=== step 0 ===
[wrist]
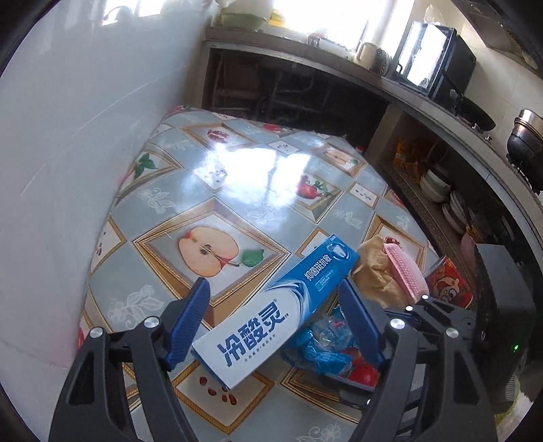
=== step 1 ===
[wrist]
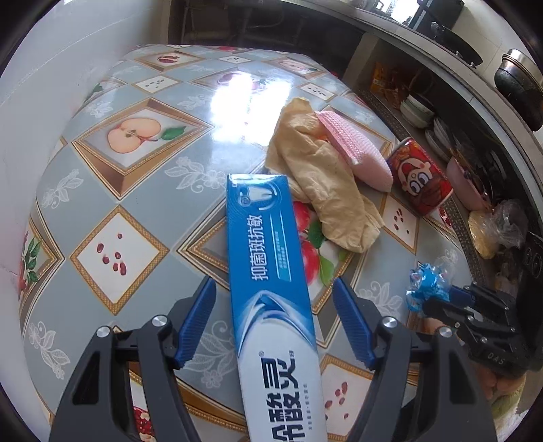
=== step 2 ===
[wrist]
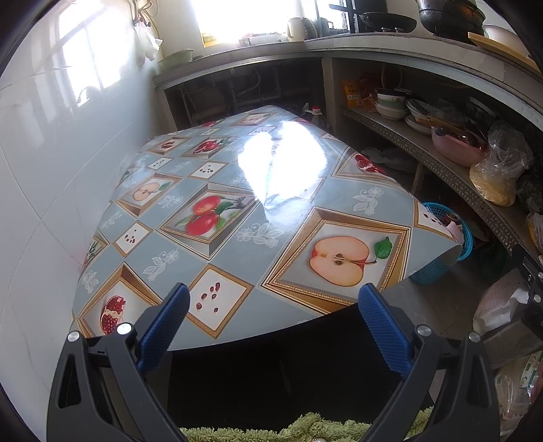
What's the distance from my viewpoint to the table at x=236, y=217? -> roughly 28.8 cm
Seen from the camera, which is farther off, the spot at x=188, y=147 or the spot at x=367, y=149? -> the spot at x=367, y=149
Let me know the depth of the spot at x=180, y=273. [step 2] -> roughly 23.5 cm
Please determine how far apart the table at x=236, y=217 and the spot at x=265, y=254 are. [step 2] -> roughly 8.0 cm
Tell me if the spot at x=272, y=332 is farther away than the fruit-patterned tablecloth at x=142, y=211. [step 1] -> no
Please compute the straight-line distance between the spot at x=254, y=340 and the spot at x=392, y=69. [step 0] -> roughly 167.7 cm
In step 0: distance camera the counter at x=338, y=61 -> roughly 76.1 cm
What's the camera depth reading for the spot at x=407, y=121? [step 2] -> roughly 69.8 cm
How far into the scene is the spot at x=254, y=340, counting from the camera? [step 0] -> roughly 14.6 cm
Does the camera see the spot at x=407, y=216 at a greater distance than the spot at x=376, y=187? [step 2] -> no
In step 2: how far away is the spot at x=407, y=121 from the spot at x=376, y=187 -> roughly 75.0 cm
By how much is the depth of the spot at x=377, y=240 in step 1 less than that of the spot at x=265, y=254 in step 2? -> 4.1 cm
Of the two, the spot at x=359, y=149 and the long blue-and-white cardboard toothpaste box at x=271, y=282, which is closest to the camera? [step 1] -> the long blue-and-white cardboard toothpaste box at x=271, y=282
